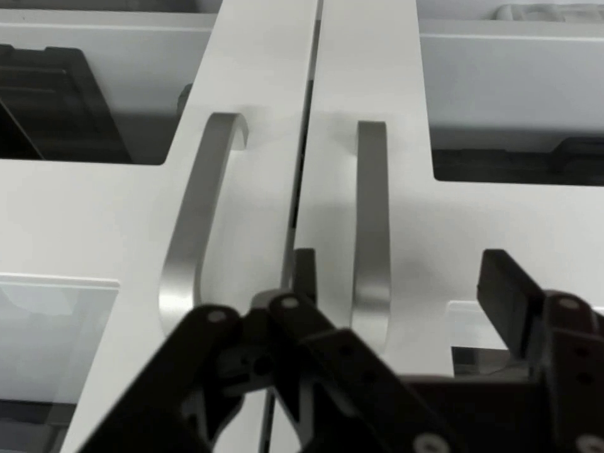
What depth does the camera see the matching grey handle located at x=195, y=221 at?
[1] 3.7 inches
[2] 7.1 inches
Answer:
2
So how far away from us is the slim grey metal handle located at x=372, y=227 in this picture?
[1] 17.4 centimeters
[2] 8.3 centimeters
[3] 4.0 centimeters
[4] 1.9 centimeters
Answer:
1
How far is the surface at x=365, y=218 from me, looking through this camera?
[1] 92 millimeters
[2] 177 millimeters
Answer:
2
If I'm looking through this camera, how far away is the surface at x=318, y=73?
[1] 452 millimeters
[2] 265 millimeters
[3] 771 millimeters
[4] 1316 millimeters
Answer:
2
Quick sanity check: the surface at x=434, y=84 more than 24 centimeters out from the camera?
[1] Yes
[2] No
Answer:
1
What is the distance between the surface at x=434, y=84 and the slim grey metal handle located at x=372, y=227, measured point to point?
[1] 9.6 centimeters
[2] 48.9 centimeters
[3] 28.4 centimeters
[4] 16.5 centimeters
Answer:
3
